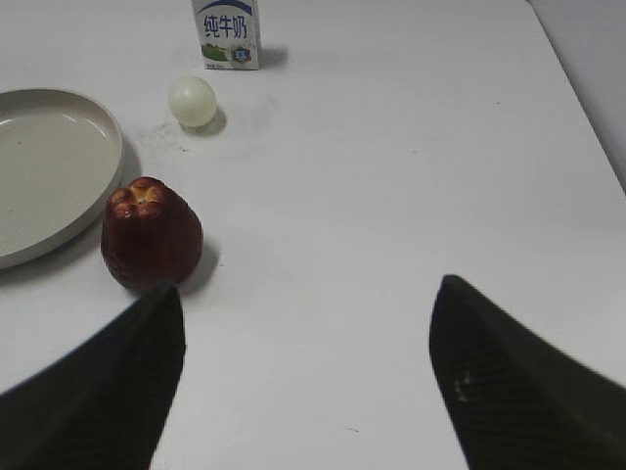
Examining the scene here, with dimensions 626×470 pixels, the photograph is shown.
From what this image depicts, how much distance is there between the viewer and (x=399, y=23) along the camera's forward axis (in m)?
0.638

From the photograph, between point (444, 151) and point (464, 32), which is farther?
point (464, 32)

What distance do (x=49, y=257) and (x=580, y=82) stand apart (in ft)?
1.909

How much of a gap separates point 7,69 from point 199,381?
1.636ft

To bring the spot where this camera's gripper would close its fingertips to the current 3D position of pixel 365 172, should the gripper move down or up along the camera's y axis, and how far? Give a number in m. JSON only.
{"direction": "up", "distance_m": 0.069}

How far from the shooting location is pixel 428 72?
0.568m

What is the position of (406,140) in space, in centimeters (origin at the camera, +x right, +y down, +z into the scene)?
(9.5, -8.0, 49.9)

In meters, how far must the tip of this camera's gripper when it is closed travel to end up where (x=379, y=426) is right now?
0.239

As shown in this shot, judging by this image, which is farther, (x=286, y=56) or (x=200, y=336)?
(x=286, y=56)

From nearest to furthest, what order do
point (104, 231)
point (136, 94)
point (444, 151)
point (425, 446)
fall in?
point (425, 446), point (104, 231), point (444, 151), point (136, 94)

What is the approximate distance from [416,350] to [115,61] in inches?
20.01

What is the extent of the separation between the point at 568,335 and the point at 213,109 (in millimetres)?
385

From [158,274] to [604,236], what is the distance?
365 millimetres

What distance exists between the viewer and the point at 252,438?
32.7 centimetres

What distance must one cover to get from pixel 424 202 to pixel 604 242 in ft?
0.494

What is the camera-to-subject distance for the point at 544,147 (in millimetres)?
481

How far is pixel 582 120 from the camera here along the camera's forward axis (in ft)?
1.656

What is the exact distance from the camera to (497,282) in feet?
1.267

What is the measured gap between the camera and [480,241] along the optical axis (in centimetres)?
41.2

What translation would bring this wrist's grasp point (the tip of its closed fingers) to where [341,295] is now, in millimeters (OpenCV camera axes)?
(23, 38, 267)

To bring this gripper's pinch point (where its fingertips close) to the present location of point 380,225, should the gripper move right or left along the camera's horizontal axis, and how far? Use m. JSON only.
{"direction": "right", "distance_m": 0.059}

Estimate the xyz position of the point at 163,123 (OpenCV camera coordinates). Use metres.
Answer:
(-0.168, -0.104, 0.536)

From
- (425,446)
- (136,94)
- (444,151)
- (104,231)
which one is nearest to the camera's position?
(425,446)

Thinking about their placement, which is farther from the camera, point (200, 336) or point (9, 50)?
point (9, 50)

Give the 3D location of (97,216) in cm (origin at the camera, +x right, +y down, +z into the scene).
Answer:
(-19.7, 0.0, 43.6)

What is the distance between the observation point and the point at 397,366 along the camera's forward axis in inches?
13.78

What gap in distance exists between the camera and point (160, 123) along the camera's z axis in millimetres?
536
